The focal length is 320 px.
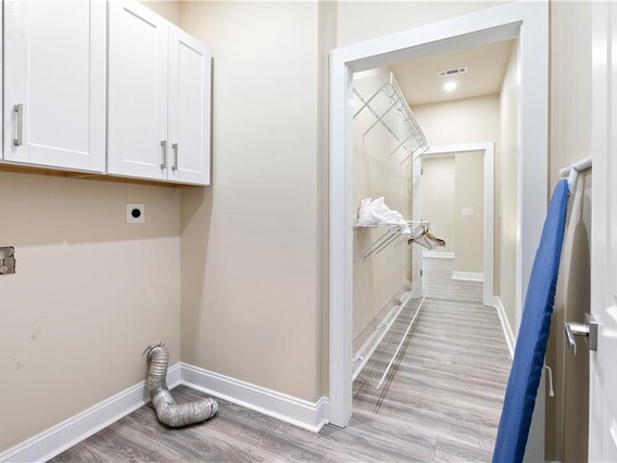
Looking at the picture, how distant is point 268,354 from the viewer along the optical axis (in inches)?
77.7

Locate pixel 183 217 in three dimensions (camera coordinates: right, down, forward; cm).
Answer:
(-91, -10, 228)

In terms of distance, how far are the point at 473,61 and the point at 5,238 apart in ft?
14.2

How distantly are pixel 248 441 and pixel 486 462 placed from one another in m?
1.22

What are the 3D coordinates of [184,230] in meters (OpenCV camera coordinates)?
(-0.90, 0.00, 2.27)

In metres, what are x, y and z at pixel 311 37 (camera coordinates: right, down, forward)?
(0.01, -1.08, 1.79)

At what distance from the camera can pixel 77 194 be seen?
1.67 meters

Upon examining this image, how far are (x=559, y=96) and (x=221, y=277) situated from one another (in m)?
1.98

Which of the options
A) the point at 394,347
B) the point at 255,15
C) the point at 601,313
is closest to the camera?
the point at 601,313

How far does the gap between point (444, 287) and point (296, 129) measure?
4790mm

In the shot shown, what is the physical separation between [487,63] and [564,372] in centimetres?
355

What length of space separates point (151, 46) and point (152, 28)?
0.10 meters

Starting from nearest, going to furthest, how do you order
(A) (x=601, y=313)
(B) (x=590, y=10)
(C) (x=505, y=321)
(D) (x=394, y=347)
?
(A) (x=601, y=313), (B) (x=590, y=10), (D) (x=394, y=347), (C) (x=505, y=321)

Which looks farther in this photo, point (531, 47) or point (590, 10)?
point (531, 47)

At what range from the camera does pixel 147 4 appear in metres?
1.95

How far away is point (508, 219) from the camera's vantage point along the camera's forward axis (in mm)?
3414

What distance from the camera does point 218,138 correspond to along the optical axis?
82.9 inches

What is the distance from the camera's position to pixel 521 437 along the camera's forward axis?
32.0 inches

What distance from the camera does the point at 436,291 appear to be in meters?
5.34

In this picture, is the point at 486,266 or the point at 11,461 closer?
the point at 11,461

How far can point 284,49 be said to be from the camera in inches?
73.9

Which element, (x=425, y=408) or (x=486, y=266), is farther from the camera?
(x=486, y=266)

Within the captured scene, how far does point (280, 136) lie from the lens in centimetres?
190
